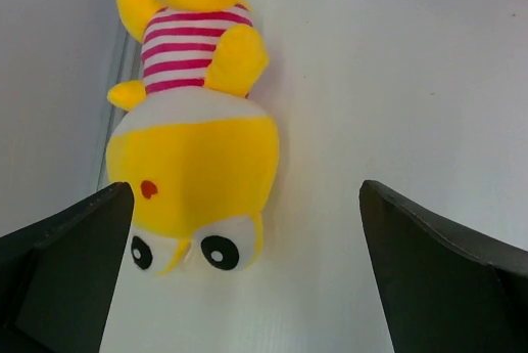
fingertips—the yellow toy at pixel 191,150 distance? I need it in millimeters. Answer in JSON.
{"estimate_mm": 73}

